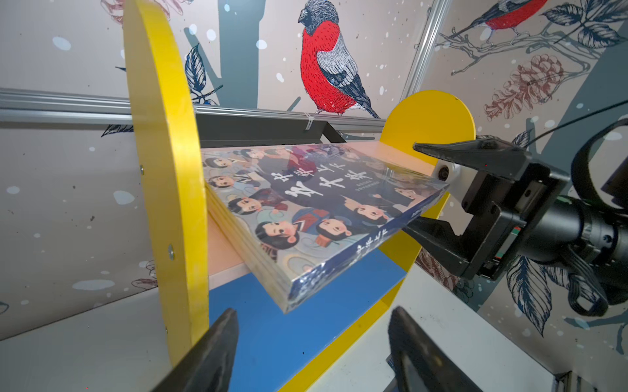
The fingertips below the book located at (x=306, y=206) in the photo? Yes.
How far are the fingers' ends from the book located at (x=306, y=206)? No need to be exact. Looks like 3 in.
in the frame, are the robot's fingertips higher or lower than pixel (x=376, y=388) In the frame, the robot's fingertips appear higher than pixel (x=376, y=388).
